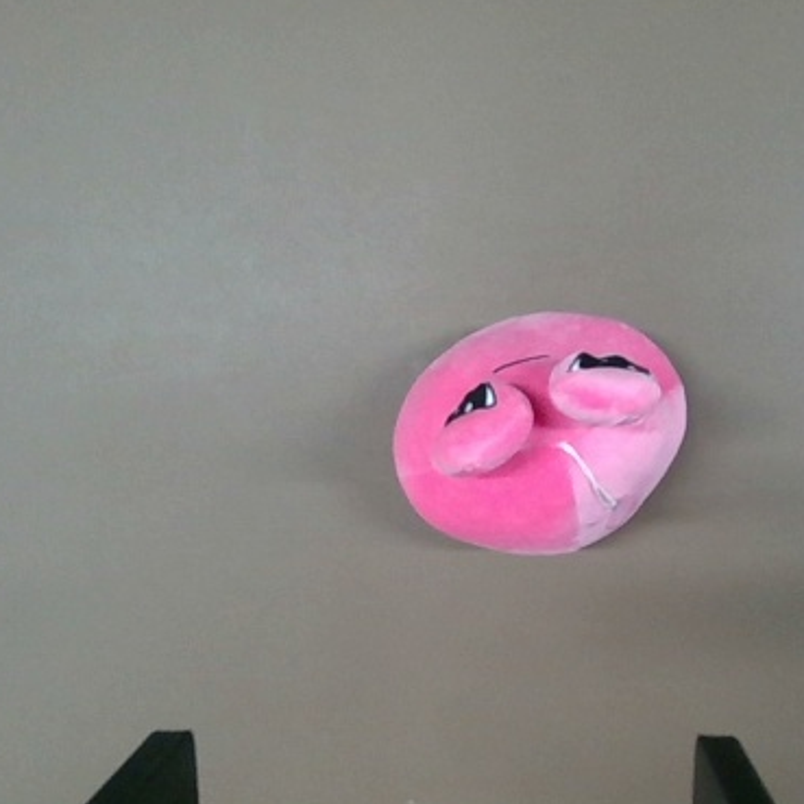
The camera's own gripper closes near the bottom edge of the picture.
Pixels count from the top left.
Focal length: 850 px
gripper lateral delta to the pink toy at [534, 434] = 28 mm to the right
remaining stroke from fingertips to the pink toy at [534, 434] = 306 mm
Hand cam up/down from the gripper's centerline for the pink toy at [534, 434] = up
